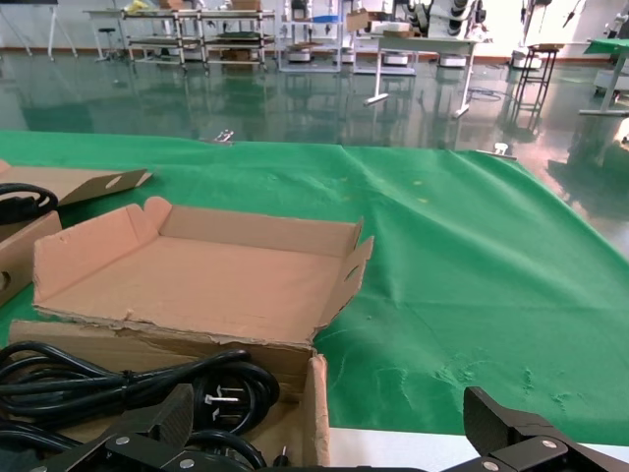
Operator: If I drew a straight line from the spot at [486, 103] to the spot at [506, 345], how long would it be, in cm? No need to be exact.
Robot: 396 cm
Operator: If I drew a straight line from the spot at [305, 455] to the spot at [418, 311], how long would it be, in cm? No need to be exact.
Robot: 17 cm
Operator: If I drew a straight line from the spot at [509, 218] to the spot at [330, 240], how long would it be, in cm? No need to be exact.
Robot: 24 cm
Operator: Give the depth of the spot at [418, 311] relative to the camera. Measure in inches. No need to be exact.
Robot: 14 in
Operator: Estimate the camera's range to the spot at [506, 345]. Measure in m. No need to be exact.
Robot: 0.31 m
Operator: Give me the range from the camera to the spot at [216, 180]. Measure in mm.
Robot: 587 mm
